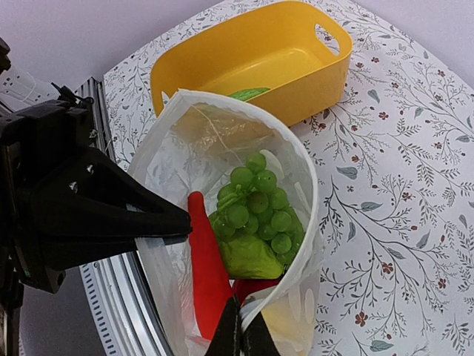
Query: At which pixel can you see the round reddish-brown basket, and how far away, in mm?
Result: This photo doesn't show any round reddish-brown basket.
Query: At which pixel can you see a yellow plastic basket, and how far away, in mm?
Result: 326,74, 305 mm
